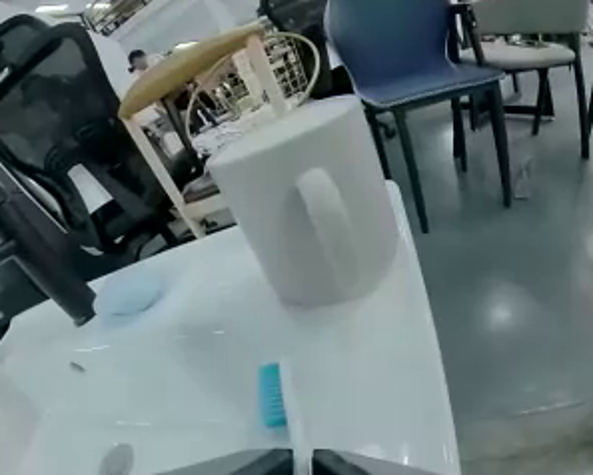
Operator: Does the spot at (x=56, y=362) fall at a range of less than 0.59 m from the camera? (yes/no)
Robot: yes
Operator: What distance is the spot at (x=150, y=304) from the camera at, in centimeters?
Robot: 26.1 cm
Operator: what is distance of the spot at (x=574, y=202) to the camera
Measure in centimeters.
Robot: 81.2 cm
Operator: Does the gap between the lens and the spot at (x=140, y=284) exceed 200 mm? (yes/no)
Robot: yes
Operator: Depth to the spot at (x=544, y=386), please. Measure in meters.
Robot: 0.462 m
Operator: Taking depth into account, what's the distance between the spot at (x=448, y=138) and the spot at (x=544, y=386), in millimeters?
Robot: 1321 mm
